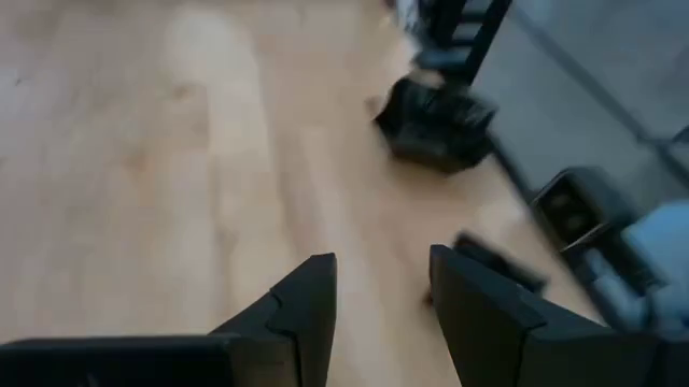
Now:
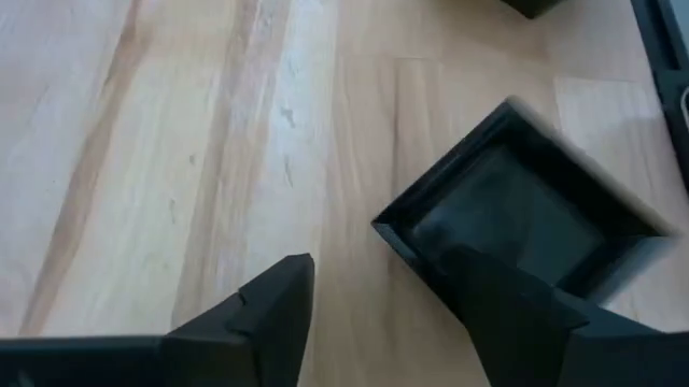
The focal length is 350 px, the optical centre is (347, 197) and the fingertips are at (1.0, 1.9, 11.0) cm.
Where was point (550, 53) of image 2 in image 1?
[466, 196]
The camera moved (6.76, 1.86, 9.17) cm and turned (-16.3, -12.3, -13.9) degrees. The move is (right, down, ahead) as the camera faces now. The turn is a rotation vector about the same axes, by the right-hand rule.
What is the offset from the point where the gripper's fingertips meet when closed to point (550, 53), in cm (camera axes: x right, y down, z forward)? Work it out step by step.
Match in image 1: (466, 196)
Lens distortion: small
Corrected for the turn = (466, 196) rotated by (16.3, 12.3, 13.9) degrees = (572, 132)
Parallax in y = 132 - 53 = 79 px
Pixels from centre = 132 - 197 = -65 px
Depth = (focal length × move down - pixels from centre × move ahead) / parallax = (350 × 1.86 - (-65) × 9.17) / 79 = (651 - (-596.05)) / 79 = 1247.05 / 79 = 15.8 cm
Right of the camera ≈ 9.3 cm
Down from the camera ≈ -6.6 cm
From the fingertips = (right, down, depth) - fingertips = (9.3, -6.6, 15.8) - (1.0, 1.9, 11.0) = (8.3, -8.5, 4.8) cm
Between the fingers? no
